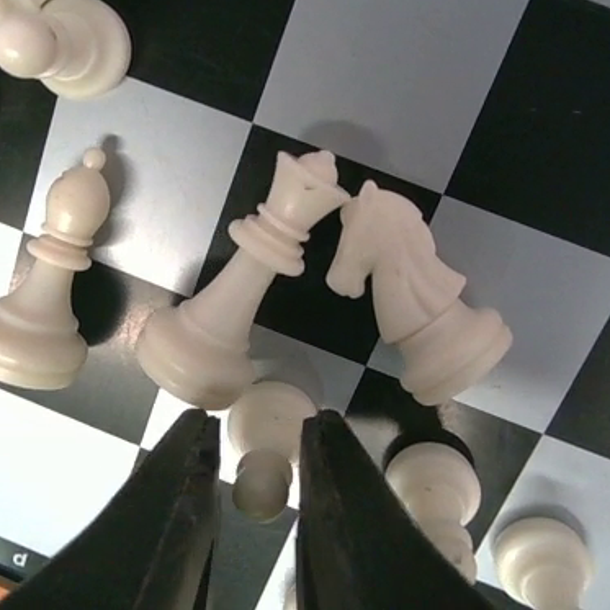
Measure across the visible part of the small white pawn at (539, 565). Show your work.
Physical span: about 1.5 cm
Endpoints: (496, 565), (592, 565)
Span in pixels = 592 - 496 = 96 px
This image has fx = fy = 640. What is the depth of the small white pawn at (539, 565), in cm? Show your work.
Depth = focal length * physical span / span in pixels = 640 * 1.5 / 96 = 10.0 cm
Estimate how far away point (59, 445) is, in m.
0.120
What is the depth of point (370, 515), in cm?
6.2
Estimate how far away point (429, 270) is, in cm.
9.3
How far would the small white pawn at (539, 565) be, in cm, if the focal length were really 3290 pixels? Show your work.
Depth = focal length * physical span / span in pixels = 3290 * 1.5 / 96 = 51.4 cm
